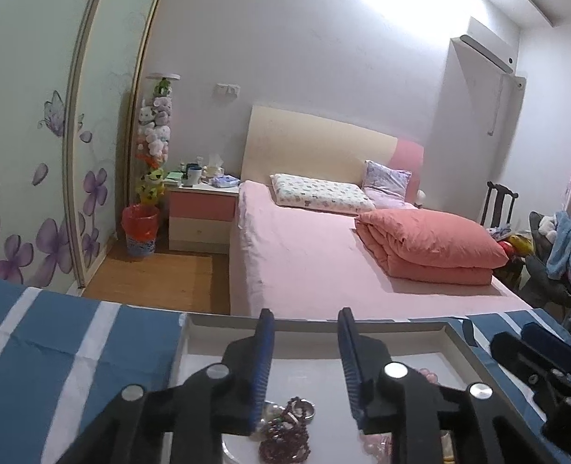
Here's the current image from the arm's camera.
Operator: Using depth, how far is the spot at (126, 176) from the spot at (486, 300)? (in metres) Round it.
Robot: 2.4
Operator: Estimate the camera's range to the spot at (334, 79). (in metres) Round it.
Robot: 2.0
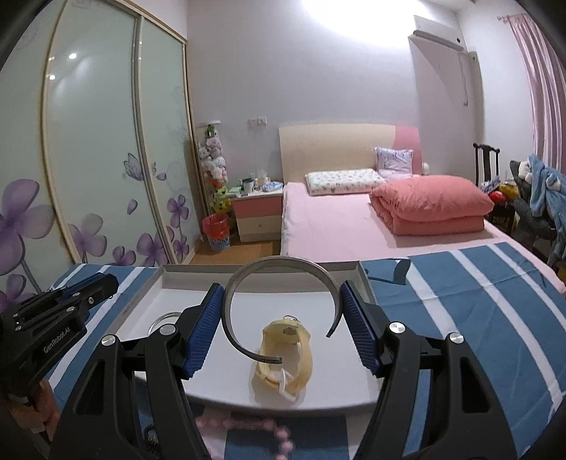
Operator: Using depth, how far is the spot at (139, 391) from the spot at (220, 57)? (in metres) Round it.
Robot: 2.5
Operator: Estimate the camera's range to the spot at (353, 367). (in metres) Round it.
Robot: 0.2
